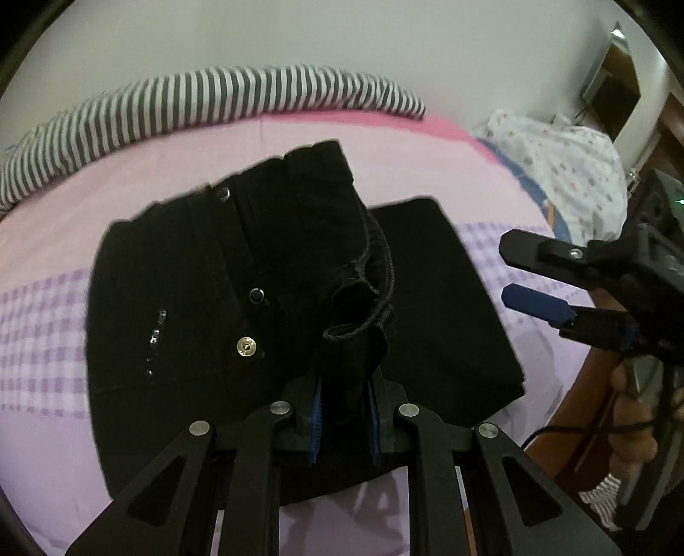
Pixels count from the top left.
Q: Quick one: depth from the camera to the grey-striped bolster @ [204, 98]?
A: Roughly 0.257 m
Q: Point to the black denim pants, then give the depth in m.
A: [179, 273], 0.130 m
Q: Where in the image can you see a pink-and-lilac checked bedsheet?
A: [427, 149]
